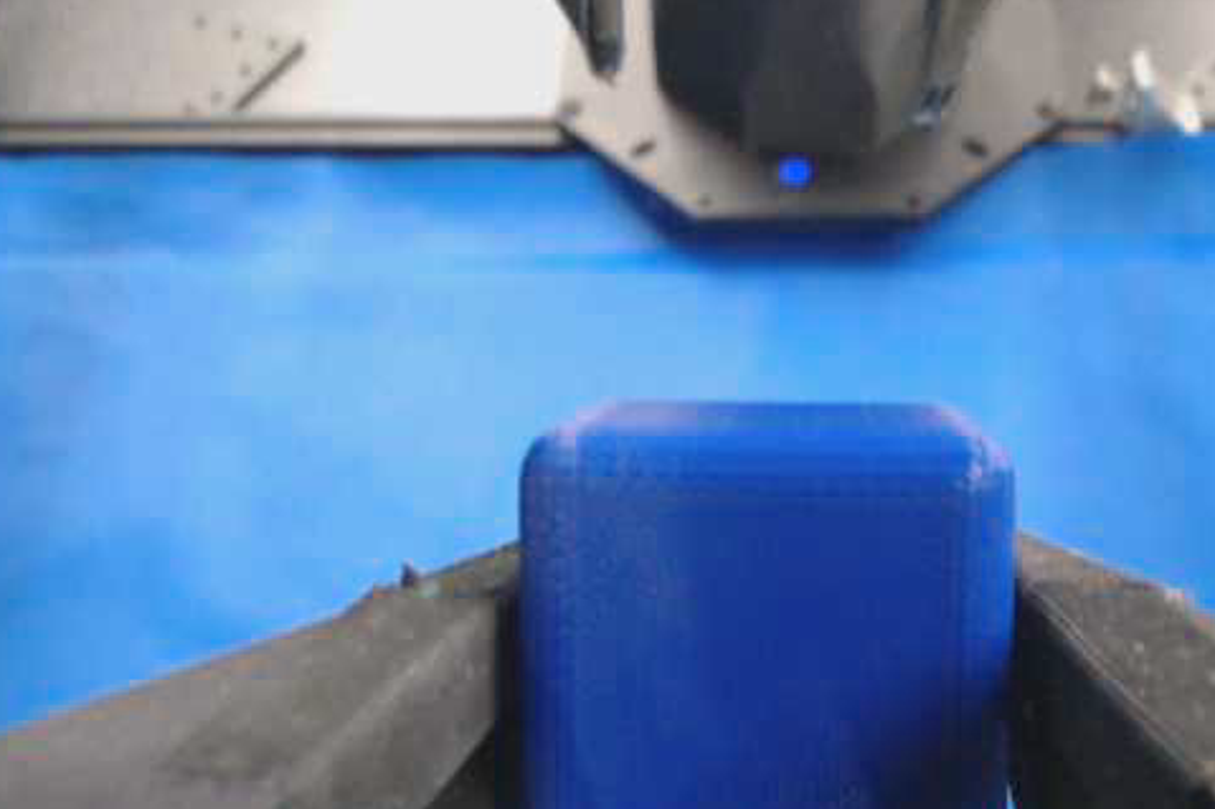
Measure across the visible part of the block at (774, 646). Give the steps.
Physical size ≈ 4.2 cm
Endpoints: (514, 642), (1011, 651)
Size in the image = √((1011 - 514)² + (651 - 642)²) = 497 px
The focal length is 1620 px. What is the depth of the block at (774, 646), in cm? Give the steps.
Depth = focal length × physical size / size in the image = 1620 × 4.2 / 497 = 13.7 cm
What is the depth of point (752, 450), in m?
0.134
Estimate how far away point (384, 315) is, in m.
0.603
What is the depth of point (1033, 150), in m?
0.630
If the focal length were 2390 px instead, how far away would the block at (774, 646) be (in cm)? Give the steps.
Depth = focal length × physical size / size in the image = 2390 × 4.2 / 497 = 20.2 cm
